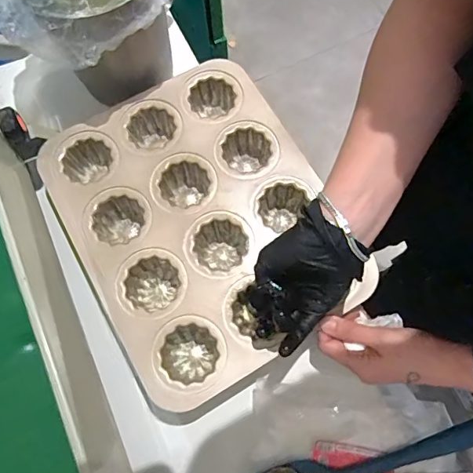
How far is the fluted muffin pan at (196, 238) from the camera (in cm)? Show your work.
Opposite edges: (135, 97), (269, 362)
Real span ≈ 32.3 cm
Span in the image = √((269 − 135)² + (362 − 97)²) = 297 px
Focal length ≈ 450 px
Distance from the camera = focal length × real span ÷ span in the image = 450 × 32.3 ÷ 297 = 48.9 cm
